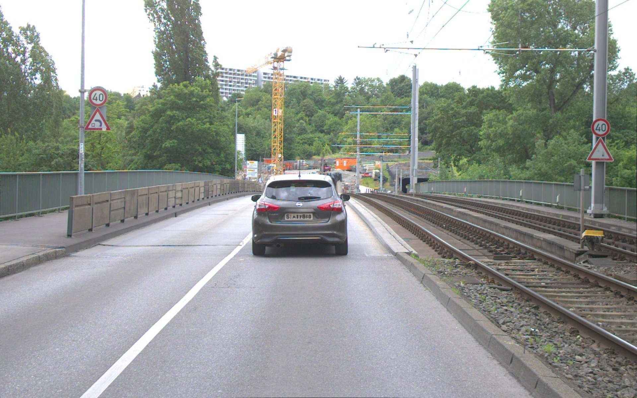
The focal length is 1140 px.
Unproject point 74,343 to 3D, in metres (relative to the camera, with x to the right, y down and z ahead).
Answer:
(-2.20, 1.34, 10.33)

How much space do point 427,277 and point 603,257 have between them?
16.7 ft

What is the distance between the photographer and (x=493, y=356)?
9.72 m

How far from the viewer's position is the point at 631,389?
8479mm

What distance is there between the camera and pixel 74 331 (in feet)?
36.1

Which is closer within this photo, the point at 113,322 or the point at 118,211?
the point at 113,322

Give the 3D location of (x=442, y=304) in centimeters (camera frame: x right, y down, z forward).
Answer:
(149, 129, 1339)

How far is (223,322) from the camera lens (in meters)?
11.8

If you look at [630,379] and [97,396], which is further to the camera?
[630,379]

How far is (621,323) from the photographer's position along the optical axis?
42.0 ft

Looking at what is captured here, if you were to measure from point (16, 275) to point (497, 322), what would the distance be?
8.58m

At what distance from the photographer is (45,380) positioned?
8460 millimetres

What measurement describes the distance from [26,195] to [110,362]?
20439 millimetres

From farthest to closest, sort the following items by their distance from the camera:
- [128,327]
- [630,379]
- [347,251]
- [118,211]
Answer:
[118,211] → [347,251] → [128,327] → [630,379]

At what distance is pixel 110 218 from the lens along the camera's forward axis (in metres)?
26.1

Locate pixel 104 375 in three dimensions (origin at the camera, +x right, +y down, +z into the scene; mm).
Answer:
(-1622, 1372, 8704)

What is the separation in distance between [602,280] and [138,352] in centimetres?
921

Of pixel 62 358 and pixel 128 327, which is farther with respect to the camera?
pixel 128 327

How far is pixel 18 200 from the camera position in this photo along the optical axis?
1101 inches

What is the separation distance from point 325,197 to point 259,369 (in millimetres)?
11122

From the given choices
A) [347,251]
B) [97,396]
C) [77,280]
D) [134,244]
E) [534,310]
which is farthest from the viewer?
[134,244]

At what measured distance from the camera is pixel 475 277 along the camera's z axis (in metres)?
17.3

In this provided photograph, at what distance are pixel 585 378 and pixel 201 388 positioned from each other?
114 inches
